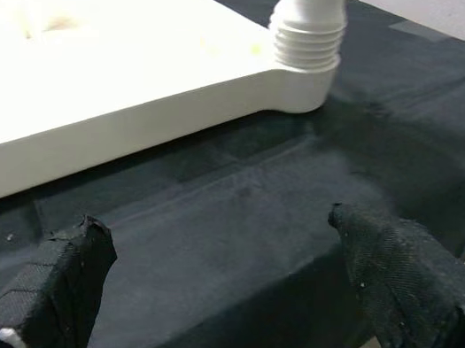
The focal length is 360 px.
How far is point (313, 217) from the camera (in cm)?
20.5
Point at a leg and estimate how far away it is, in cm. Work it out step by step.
Location: (306, 37)
Edges: (270, 18), (346, 24)
Size in the image = sqrt((346 - 270)^2 + (24 - 18)^2) = 76 px
Actual size: about 5.1 cm
Depth = focal length * actual size / size in the image = 360 * 5.1 / 76 = 24.2 cm
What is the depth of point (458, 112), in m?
0.287
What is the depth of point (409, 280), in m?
0.072
